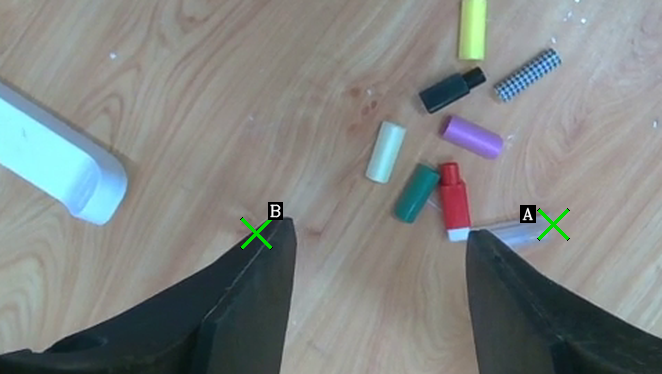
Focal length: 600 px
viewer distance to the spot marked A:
0.312 m.
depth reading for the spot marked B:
0.131 m.
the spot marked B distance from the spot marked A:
0.226 m.
